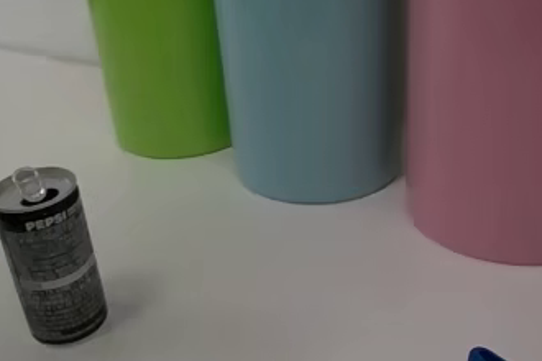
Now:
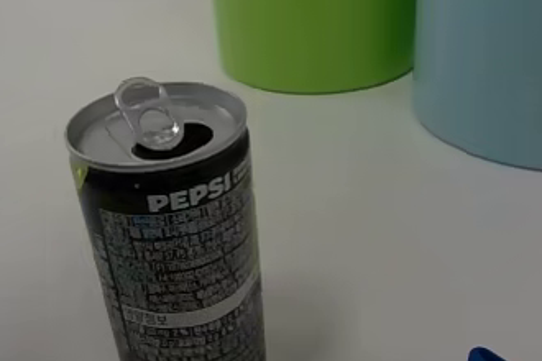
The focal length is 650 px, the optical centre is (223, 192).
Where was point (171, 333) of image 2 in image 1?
[45, 293]
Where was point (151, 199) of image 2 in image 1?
[27, 224]
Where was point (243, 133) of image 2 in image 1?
[74, 190]
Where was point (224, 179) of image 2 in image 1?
[62, 214]
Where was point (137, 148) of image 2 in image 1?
[22, 201]
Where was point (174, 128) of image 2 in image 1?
[41, 191]
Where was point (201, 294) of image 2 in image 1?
[57, 271]
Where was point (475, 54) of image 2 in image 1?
[252, 134]
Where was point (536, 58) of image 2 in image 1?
[281, 137]
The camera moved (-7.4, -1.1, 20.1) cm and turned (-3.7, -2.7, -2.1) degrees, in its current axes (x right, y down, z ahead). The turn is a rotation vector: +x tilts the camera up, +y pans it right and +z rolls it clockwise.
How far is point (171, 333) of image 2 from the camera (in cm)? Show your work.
Same point in image 1: (45, 293)
Lens distortion: small
Corrected for the turn = (45, 293) rotated by (3.7, 2.7, 2.1) degrees = (76, 244)
Disparity in x = 76 - 171 = -95 px
Pixels from centre = 76 - 223 = -147 px
Depth = (focal length * move right - pixels from centre * move ahead) / disparity = (650 * (-7.4) - (-147) * 20.1) / (-95) = (-4810 - (-2954.7)) / (-95) = -1855.3 / (-95) = 19.5 cm
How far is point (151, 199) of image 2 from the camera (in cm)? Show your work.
Same point in image 1: (27, 224)
Lens distortion: small
Corrected for the turn = (27, 224) rotated by (3.7, 2.7, 2.1) degrees = (60, 175)
Disparity in x = 60 - 151 = -91 px
Pixels from centre = 60 - 223 = -163 px
Depth = (focal length * move right - pixels from centre * move ahead) / disparity = (650 * (-7.4) - (-163) * 20.1) / (-91) = (-4810 - (-3276.3)) / (-91) = -1533.7 / (-91) = 16.9 cm
